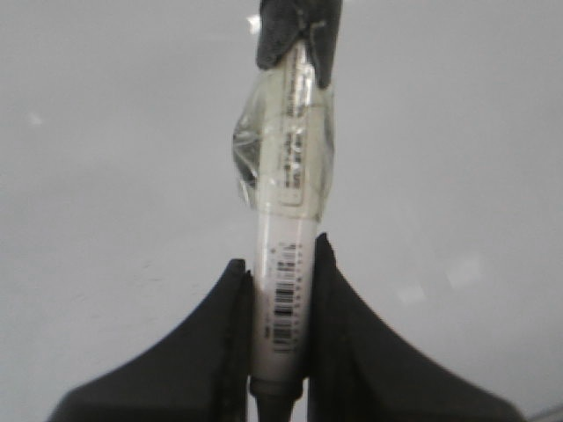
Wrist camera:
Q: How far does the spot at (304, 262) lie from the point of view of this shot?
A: 10.6 centimetres.
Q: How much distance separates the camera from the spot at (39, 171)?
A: 29.8 centimetres.
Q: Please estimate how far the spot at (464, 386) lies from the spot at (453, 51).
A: 28.9 centimetres.
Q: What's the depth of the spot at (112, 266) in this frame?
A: 32.7 centimetres.
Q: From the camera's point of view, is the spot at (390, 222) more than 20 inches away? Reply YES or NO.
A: NO.
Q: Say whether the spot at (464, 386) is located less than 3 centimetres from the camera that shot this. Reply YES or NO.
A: NO.
